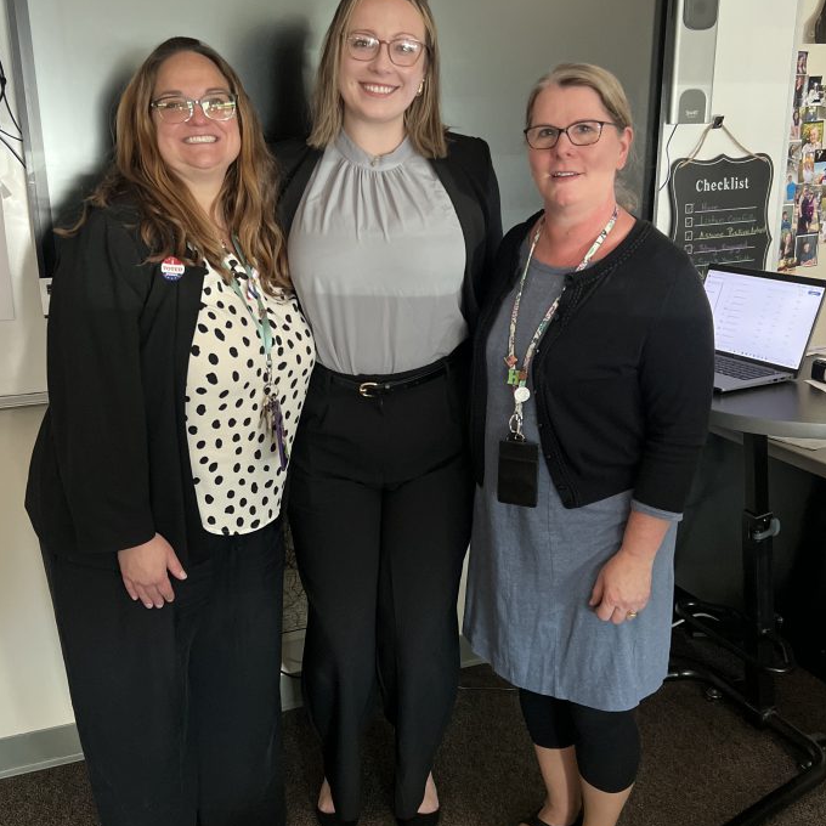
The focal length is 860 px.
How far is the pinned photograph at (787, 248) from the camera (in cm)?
266.8
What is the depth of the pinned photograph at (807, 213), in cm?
266.2
